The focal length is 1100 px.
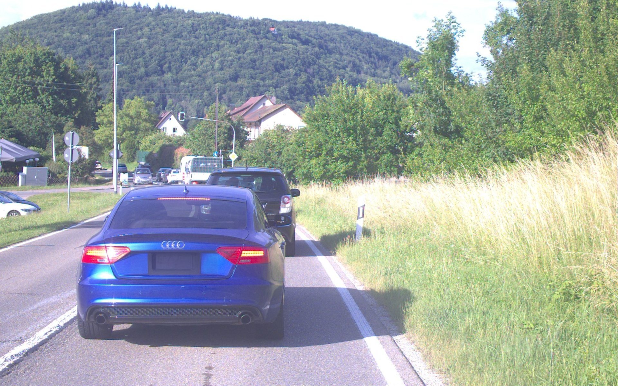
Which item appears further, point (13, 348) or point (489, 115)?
point (489, 115)

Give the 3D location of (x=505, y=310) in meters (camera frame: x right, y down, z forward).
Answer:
(1.96, 1.19, 10.88)

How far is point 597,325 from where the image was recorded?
958cm

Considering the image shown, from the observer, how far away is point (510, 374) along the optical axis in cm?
773

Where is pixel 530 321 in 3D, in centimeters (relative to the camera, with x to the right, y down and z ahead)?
(196, 115, 965)

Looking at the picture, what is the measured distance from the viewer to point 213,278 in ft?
29.3

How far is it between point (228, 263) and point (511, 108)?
69.3 ft

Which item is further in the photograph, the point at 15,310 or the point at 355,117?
the point at 355,117

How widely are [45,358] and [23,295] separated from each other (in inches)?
182

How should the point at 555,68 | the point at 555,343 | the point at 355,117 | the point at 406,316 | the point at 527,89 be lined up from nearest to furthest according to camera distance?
the point at 555,343, the point at 406,316, the point at 527,89, the point at 555,68, the point at 355,117

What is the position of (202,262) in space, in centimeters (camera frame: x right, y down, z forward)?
(-85, 60, 897)

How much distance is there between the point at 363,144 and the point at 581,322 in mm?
51988

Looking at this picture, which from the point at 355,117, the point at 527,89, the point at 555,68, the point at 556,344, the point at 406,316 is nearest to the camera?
the point at 556,344

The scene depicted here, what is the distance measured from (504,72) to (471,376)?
2142cm

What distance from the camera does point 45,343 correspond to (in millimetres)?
9758

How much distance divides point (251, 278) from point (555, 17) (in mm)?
21471

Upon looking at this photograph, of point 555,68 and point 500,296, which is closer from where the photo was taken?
point 500,296

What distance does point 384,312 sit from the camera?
40.0 feet

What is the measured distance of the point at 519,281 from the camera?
13.1 metres

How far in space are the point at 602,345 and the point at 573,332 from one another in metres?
0.95

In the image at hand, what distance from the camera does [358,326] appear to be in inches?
432

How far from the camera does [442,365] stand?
28.7 feet

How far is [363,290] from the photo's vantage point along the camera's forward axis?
47.5 ft
